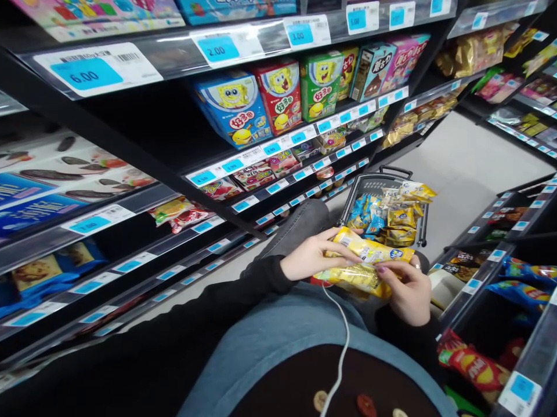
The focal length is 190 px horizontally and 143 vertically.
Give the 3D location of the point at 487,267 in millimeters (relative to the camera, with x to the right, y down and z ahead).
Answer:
(839, 327, 565)

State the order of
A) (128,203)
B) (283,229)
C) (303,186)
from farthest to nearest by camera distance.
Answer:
(303,186) > (283,229) > (128,203)

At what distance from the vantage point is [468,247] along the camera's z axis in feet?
2.82

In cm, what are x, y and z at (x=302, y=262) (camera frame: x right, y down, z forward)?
(3.4, 9.6, 25.1)

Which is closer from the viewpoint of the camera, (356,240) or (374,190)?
(356,240)

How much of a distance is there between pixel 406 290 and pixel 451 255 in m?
1.08

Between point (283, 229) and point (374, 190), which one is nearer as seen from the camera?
point (283, 229)

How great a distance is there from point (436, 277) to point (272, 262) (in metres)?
1.06

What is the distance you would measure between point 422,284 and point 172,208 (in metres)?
0.60

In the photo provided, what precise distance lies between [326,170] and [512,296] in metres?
0.92

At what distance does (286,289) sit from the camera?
0.835 feet

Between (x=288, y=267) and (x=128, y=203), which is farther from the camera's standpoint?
(x=128, y=203)

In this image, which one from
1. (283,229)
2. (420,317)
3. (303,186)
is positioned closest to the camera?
(420,317)

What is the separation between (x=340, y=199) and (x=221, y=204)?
0.78 metres

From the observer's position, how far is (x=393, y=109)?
2.062 ft

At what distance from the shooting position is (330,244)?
252mm

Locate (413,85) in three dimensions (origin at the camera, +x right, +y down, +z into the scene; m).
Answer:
(0.432, -0.538, 0.508)

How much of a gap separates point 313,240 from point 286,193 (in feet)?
1.95

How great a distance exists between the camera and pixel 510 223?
785 millimetres

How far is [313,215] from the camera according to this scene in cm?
55.0

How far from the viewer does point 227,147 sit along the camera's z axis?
41.8 centimetres

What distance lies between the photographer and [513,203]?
90.1 centimetres

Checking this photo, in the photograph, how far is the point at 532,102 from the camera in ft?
2.85
